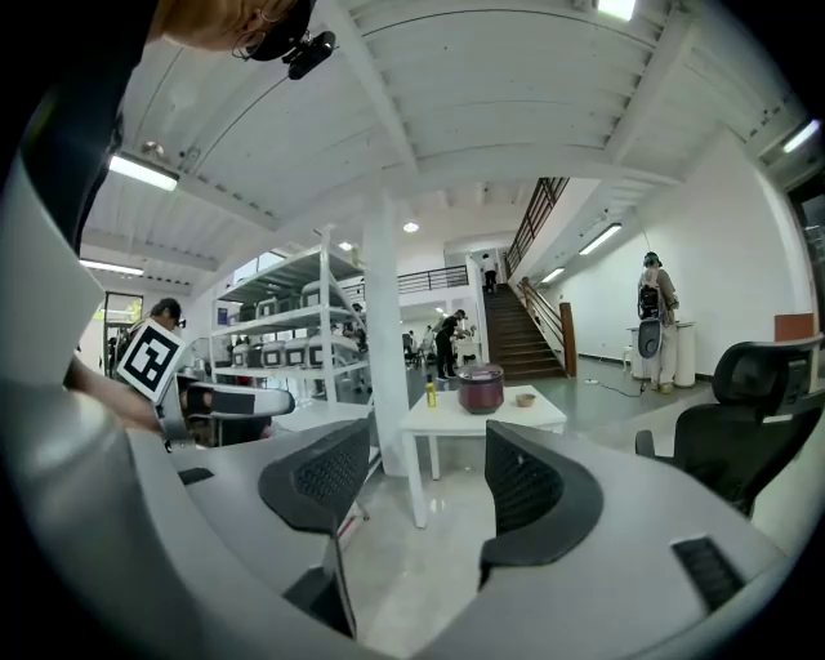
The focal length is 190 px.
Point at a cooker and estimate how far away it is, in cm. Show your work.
Location: (481, 388)
Edge pixels: (458, 389), (503, 389)
Size in pixels = 503 − 458 = 45 px
Real size ≈ 22.1 cm
Depth = focal length × real size / size in pixels = 190 × 22.1 / 45 = 93.3 cm
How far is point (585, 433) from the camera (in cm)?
124.5
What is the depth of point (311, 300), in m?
1.327
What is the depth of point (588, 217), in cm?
210.3
